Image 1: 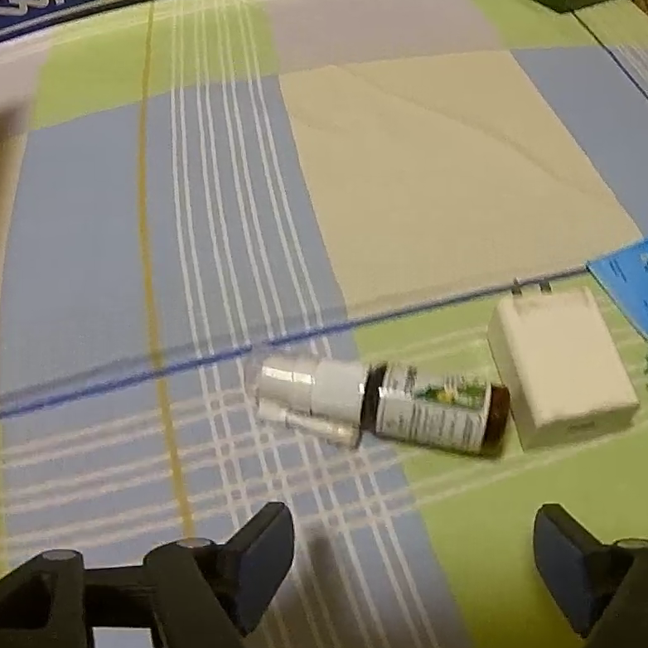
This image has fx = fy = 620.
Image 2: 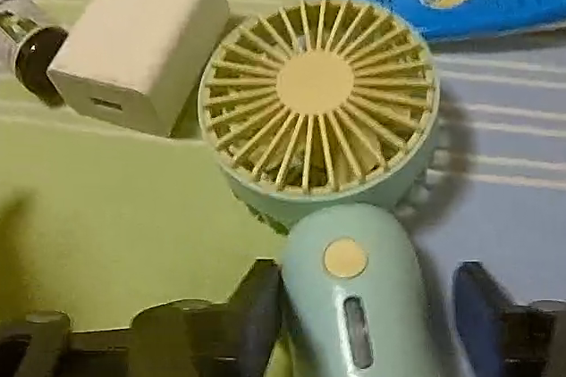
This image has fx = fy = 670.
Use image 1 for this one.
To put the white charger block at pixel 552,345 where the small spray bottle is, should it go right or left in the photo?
left
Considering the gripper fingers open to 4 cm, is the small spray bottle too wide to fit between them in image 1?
No.
